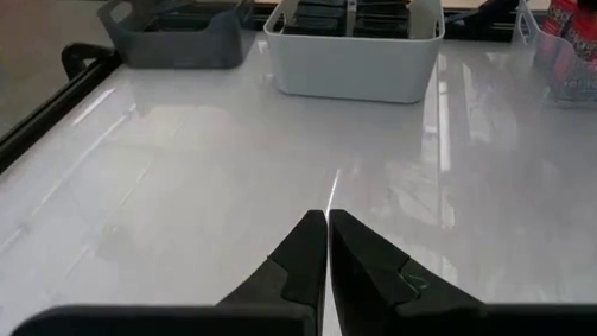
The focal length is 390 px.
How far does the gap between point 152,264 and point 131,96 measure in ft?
0.873

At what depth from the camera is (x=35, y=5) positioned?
317.4 centimetres

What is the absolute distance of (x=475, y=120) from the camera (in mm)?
411

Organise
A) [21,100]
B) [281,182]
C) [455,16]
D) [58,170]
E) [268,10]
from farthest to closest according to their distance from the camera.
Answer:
[21,100] → [268,10] → [455,16] → [58,170] → [281,182]

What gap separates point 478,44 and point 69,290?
0.552 m

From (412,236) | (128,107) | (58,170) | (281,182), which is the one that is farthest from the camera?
(128,107)

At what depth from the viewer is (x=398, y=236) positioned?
312 mm

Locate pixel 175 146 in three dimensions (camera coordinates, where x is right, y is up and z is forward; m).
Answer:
(-0.133, 0.023, 0.411)

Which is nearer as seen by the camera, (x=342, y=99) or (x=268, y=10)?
(x=342, y=99)

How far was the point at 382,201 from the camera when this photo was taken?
1.113ft

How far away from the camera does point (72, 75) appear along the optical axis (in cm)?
54.3

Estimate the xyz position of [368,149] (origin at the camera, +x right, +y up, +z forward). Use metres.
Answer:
(0.070, 0.019, 0.389)

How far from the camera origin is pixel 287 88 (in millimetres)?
454

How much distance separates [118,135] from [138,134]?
0.024 metres

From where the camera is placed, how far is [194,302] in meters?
0.282

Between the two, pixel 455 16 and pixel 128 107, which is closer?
pixel 128 107

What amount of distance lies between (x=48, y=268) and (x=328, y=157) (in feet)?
0.859

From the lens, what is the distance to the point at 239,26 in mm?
493

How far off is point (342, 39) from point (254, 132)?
0.440ft

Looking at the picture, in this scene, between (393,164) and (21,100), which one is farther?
(21,100)

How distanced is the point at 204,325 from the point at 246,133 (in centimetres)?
39.0

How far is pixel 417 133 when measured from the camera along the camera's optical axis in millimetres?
401

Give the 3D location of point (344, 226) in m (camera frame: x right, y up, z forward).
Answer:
(0.011, -0.014, 0.093)
